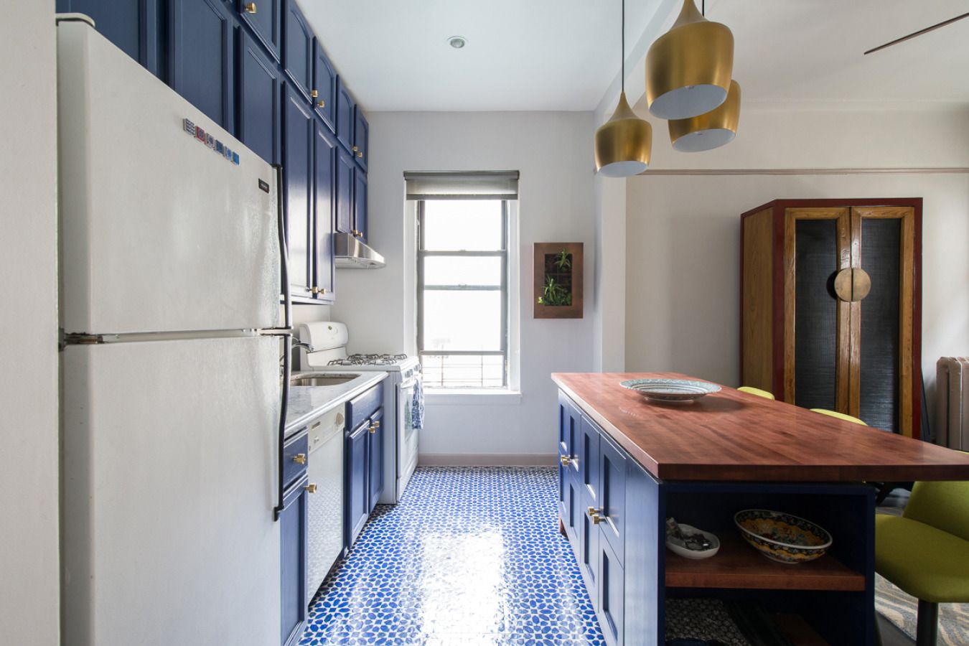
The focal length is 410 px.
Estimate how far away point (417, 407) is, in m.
3.059
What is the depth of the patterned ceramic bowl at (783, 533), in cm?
110.6
